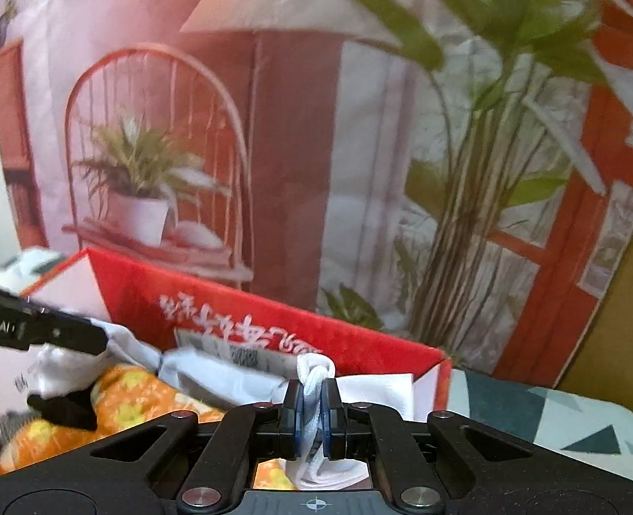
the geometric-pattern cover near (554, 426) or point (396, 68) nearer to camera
The geometric-pattern cover near (554, 426).
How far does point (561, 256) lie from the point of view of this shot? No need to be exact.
39cm.
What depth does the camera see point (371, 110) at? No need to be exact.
41cm.
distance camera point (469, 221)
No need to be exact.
42cm.
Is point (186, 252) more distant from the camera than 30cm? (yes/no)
Yes.
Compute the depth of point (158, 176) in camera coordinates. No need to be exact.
55cm.
